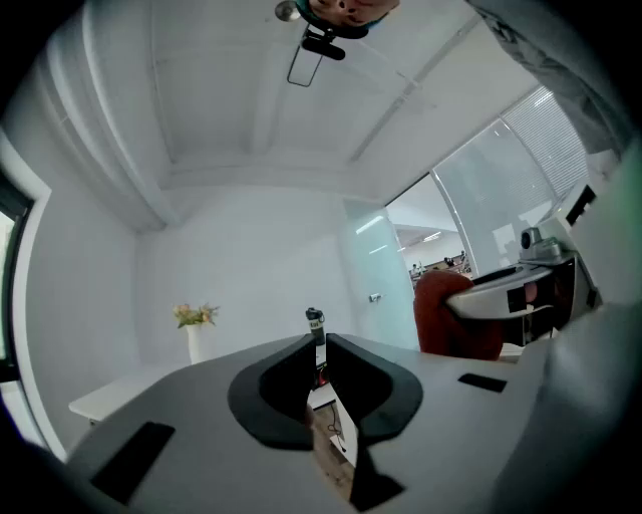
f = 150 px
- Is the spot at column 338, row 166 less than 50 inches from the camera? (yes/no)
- No.
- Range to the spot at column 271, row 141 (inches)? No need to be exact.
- About 72 inches.
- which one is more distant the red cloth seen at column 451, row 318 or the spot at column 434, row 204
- The spot at column 434, row 204.
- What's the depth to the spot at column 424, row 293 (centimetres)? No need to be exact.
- About 13 centimetres.
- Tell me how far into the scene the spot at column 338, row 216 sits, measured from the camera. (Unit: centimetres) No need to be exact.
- About 185 centimetres.
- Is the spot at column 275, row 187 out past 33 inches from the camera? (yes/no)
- Yes.
